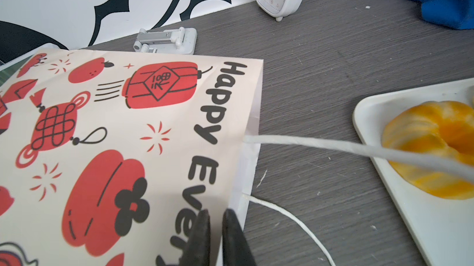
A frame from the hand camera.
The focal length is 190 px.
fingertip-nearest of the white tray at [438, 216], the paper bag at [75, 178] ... The paper bag
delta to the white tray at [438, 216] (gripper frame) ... 21.7 cm to the right; 8.1 cm down; 6.0 cm forward
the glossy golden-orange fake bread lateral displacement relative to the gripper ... 22.4 cm to the right
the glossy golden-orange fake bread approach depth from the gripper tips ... 9.8 cm
